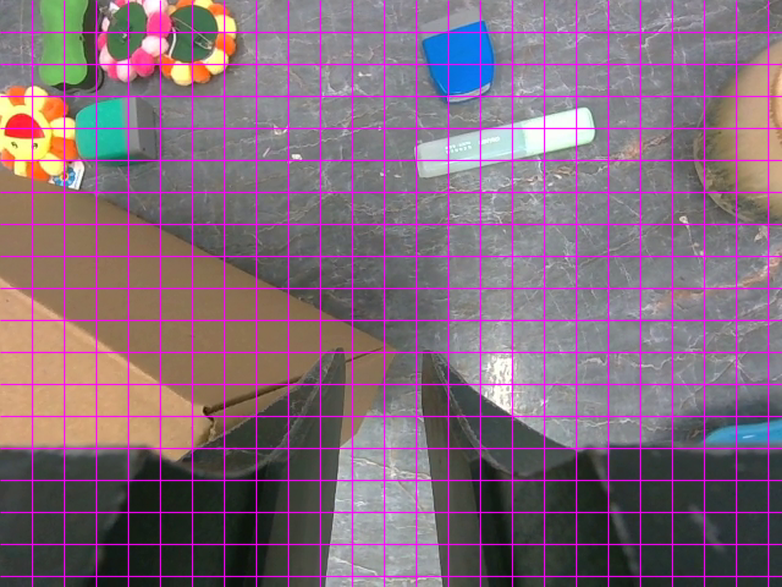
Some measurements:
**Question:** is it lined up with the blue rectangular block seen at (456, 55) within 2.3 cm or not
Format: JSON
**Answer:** {"result": false}

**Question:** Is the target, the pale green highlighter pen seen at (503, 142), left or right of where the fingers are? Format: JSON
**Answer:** {"result": "right"}

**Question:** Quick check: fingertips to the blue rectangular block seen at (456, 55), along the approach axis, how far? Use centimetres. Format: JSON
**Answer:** {"result_cm": 24.1}

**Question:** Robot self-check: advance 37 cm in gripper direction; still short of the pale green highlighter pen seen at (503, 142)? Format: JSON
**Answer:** {"result": false}

